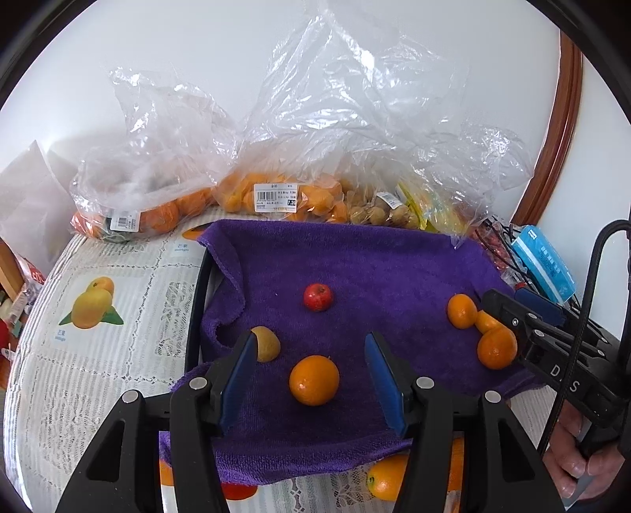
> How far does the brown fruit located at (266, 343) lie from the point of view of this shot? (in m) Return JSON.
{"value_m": 0.156}
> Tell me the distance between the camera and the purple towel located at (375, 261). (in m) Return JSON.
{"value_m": 0.270}
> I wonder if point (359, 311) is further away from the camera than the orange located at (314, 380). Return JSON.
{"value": true}
